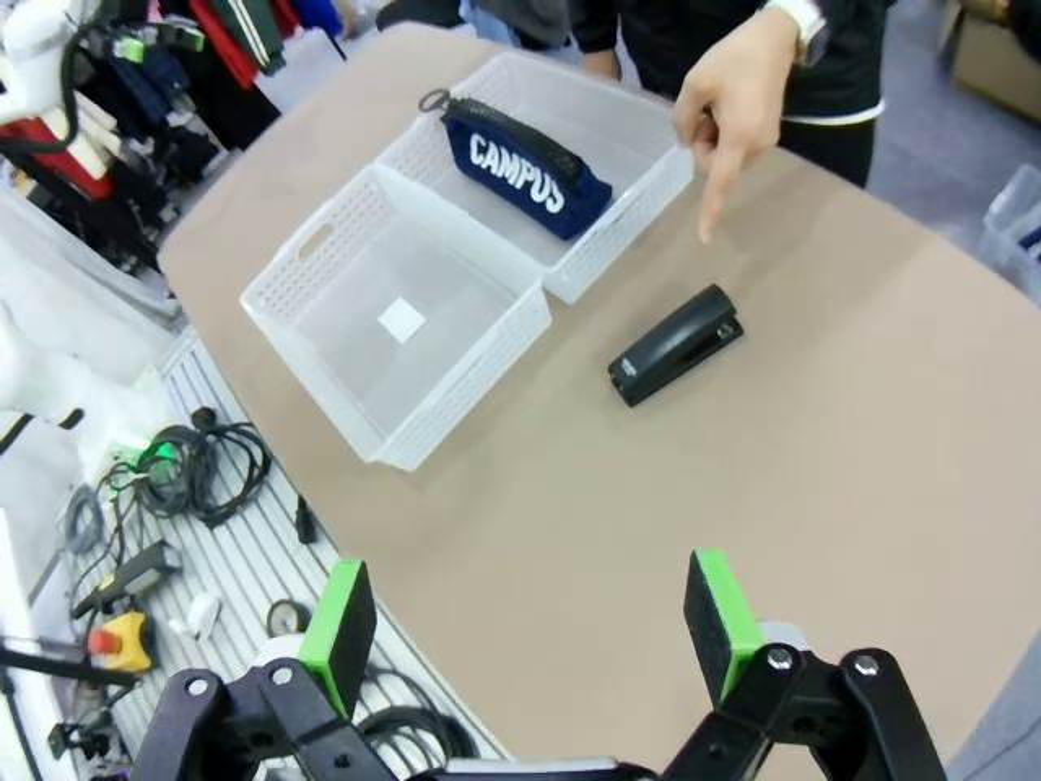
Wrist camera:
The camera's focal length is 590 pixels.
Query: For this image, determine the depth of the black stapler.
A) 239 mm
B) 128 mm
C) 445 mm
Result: C)
